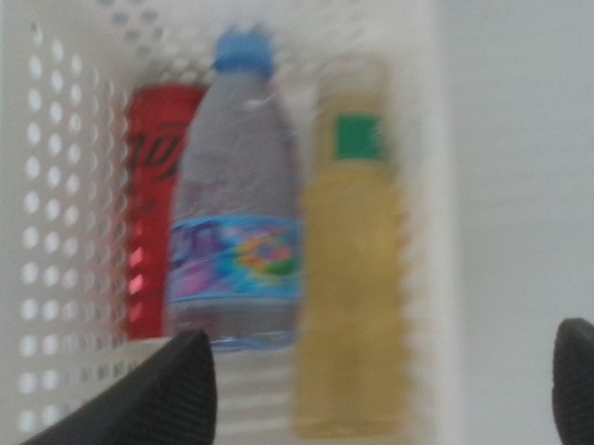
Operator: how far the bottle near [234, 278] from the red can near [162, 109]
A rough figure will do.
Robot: Just about 0.13 m.
